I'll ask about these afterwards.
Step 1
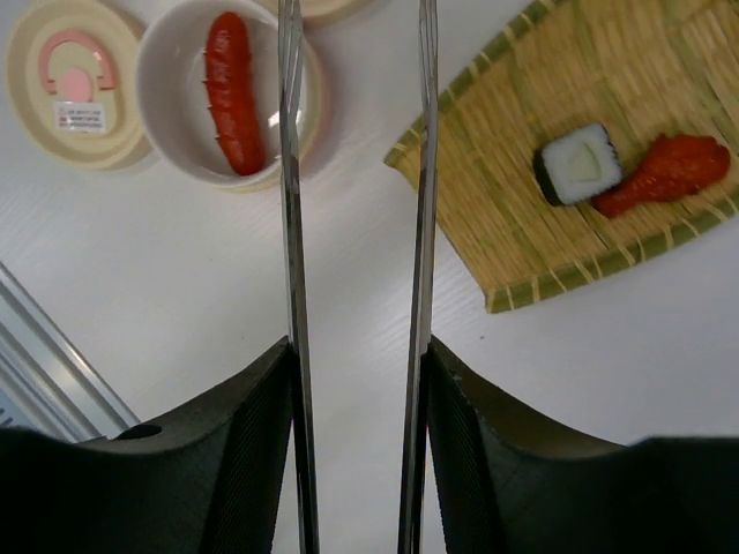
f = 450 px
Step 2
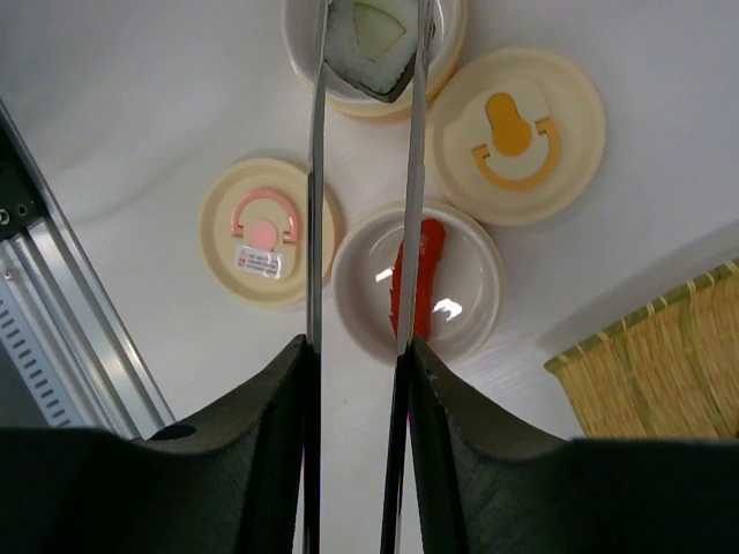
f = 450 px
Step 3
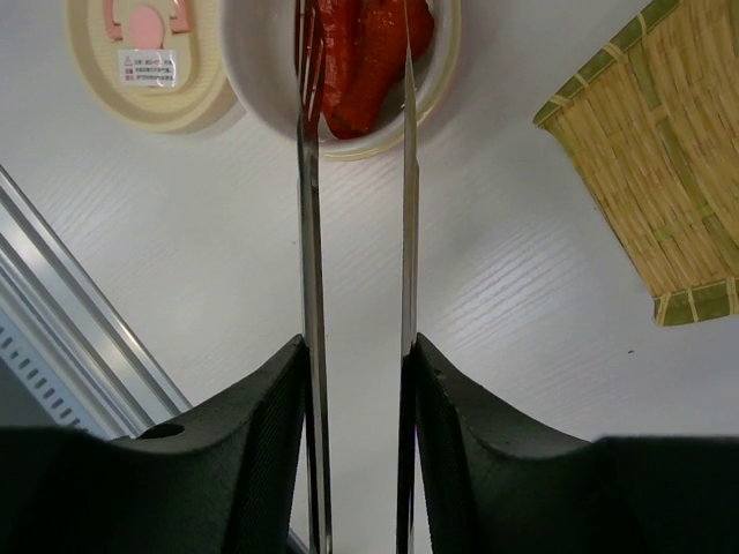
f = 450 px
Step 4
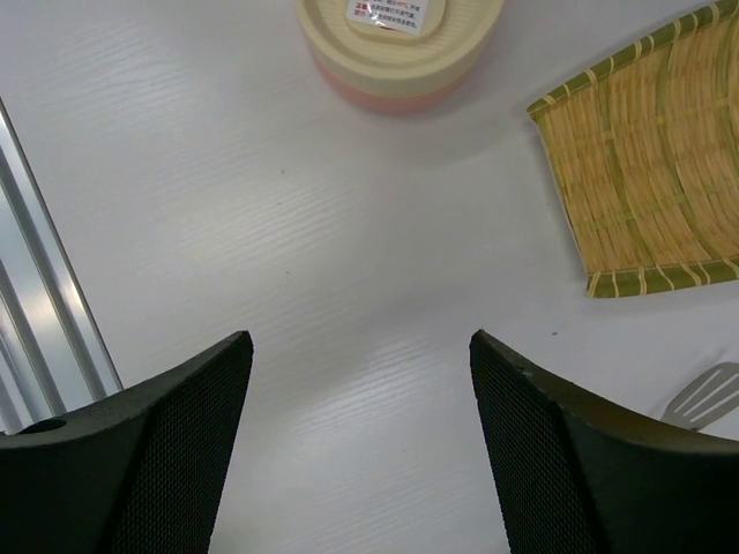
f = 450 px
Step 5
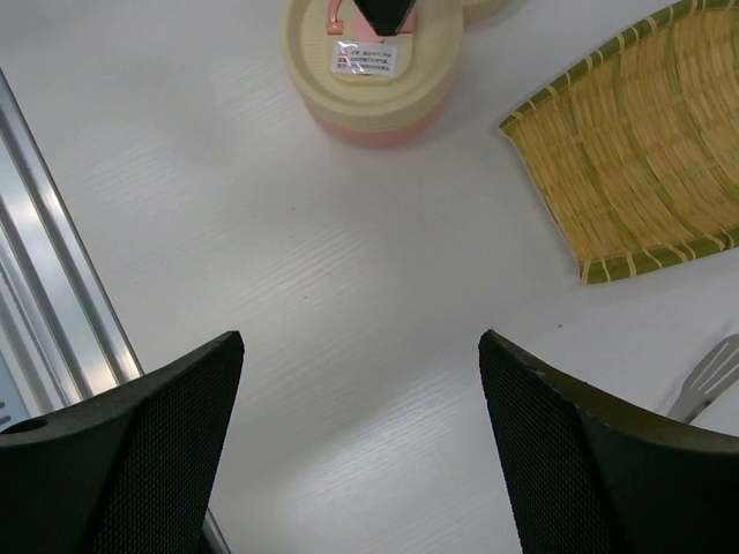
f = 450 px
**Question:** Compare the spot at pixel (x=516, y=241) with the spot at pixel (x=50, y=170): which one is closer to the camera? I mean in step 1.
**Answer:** the spot at pixel (x=516, y=241)

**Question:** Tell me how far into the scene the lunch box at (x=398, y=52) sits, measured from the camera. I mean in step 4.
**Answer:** approx. 239 mm

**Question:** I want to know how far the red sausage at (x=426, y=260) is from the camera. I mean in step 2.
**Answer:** approx. 293 mm

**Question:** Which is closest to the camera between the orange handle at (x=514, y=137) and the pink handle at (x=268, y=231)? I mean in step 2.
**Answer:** the orange handle

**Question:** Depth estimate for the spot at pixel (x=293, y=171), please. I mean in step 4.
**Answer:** approx. 301 mm

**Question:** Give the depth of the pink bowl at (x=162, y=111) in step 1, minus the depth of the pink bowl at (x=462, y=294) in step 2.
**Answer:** -45 mm

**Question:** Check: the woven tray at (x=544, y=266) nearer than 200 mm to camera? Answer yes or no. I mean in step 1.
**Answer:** no

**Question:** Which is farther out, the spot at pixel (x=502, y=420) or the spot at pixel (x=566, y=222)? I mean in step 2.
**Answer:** the spot at pixel (x=566, y=222)

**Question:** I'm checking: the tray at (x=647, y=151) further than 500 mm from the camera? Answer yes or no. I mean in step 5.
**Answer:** no

